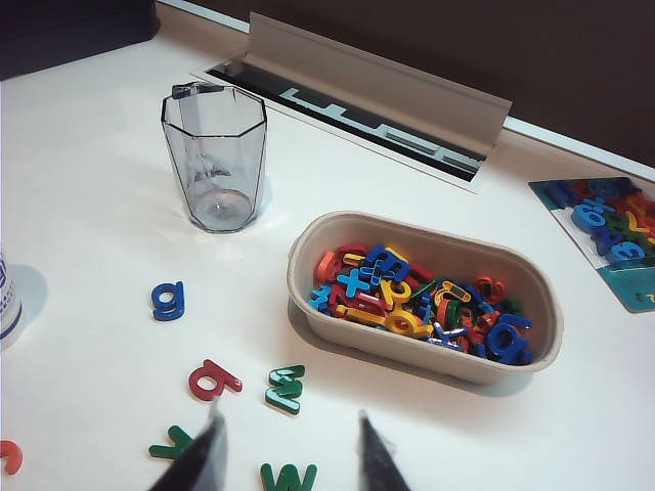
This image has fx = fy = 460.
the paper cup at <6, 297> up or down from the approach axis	down
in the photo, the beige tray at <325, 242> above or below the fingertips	above
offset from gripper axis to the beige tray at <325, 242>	0.2 cm left; 11.1 cm down
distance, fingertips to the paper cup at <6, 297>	28.2 cm
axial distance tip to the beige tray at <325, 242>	25.3 cm
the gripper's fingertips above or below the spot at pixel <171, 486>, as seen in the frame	above
